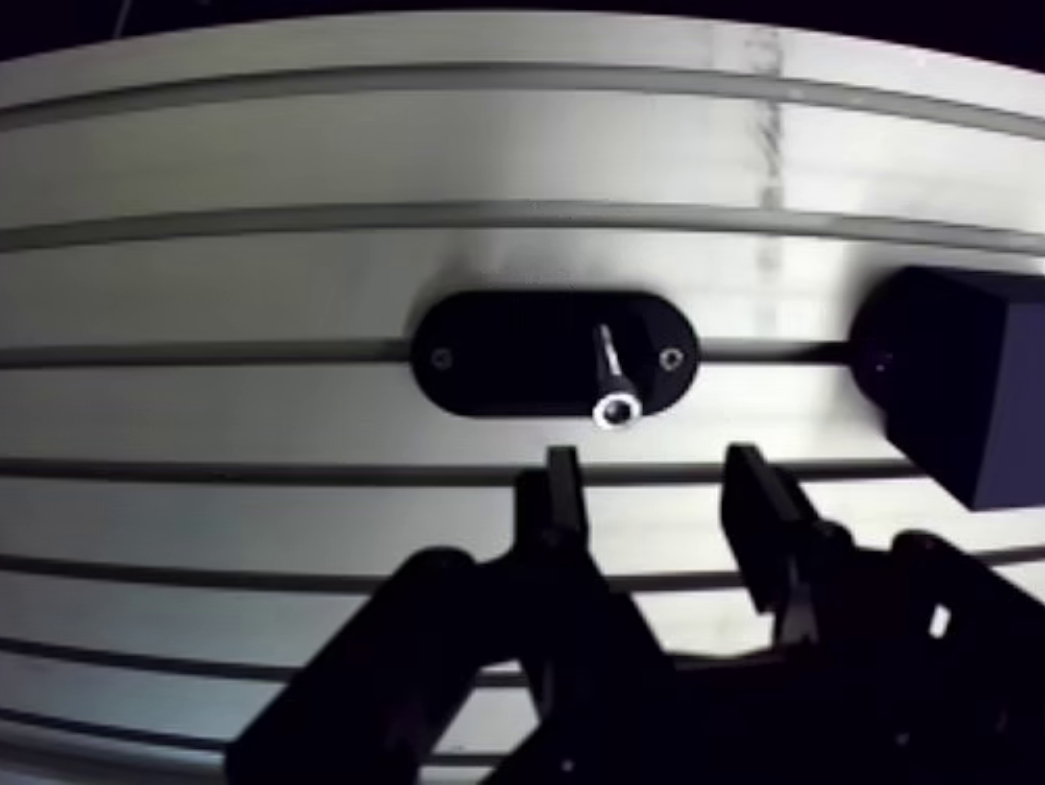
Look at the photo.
- Which direction, right or left, in the image should the small shiny bolt at (614, 381) be carried to place it onto the dark blue block at (1010, 387)?
A. left
B. right
- B.
- If the wrist rolled 180 degrees so the camera is upside down, would the dark blue block at (1010, 387) show up to the right or left of the small shiny bolt at (614, 381)?
A. left
B. right
- A.
